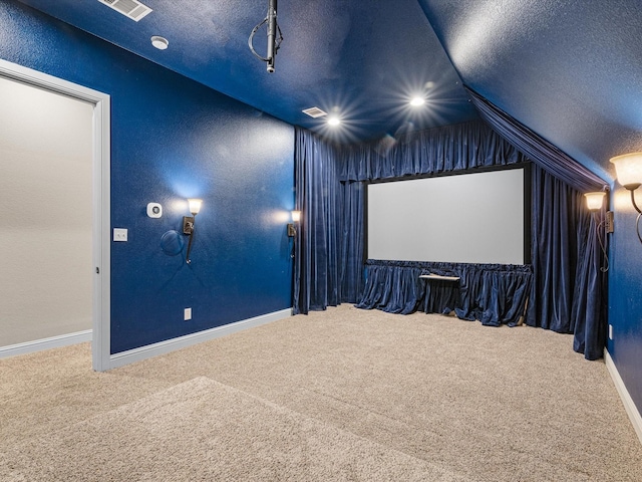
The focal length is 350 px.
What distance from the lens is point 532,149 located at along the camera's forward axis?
350cm

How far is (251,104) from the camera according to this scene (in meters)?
4.34

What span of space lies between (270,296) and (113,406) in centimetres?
252

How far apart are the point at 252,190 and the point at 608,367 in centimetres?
401

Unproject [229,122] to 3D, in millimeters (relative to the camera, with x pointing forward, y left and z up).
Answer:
(4094, 1075, 1393)

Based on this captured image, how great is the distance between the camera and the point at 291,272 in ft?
16.6

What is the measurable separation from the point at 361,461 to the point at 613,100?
2054 millimetres

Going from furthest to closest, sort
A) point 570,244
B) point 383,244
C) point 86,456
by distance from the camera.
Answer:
1. point 383,244
2. point 570,244
3. point 86,456

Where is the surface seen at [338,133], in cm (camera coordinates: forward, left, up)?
(549, -28, 170)

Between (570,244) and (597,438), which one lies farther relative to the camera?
(570,244)

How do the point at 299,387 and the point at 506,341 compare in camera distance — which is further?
the point at 506,341

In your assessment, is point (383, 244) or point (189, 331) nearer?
point (189, 331)

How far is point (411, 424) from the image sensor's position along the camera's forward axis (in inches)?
82.0

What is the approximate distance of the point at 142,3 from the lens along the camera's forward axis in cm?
245

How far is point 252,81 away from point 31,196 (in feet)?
8.32

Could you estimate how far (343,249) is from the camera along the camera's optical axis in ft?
19.6

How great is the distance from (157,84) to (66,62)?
2.52 feet

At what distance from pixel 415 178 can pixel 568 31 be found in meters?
4.06

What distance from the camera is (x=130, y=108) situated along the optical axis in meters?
3.15

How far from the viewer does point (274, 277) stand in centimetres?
477

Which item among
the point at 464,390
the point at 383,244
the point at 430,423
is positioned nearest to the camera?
the point at 430,423

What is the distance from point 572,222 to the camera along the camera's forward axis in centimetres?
425

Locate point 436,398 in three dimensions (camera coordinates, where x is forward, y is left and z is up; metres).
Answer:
(2.43, -0.80, -1.09)
